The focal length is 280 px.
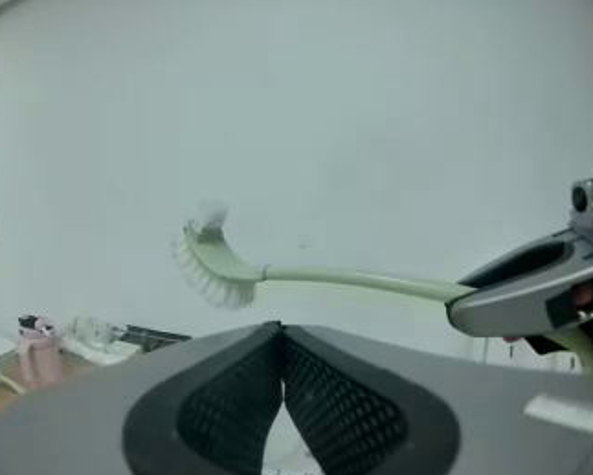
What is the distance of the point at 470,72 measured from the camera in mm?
795

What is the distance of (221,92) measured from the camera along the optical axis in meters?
0.86

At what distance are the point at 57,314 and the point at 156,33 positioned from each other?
4.366ft

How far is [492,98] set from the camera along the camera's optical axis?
801mm

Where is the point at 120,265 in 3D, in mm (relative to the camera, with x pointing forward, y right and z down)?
(961, -674, 126)

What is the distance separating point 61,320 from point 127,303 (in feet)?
1.42

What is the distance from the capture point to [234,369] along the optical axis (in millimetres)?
81

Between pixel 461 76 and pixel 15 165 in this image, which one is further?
pixel 15 165

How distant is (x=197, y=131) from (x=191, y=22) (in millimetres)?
475

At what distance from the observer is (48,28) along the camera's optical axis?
35.13 inches

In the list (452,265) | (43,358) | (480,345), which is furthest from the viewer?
(452,265)

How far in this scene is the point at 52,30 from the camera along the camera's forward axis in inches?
35.12

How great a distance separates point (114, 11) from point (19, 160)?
890mm

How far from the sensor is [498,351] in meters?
0.72

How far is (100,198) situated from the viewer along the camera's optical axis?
0.94m

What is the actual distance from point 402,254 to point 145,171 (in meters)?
0.94

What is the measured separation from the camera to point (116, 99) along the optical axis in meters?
0.90

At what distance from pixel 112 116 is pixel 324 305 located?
1082 millimetres

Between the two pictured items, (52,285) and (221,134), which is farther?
(52,285)

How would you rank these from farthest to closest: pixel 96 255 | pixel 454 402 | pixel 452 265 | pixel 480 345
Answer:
pixel 96 255 > pixel 452 265 > pixel 480 345 > pixel 454 402

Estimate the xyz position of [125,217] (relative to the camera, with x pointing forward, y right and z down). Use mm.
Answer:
(940, -645, -60)

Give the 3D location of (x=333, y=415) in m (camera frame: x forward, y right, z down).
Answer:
(0.083, 0.012, 0.057)

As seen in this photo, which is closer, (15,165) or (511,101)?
(511,101)
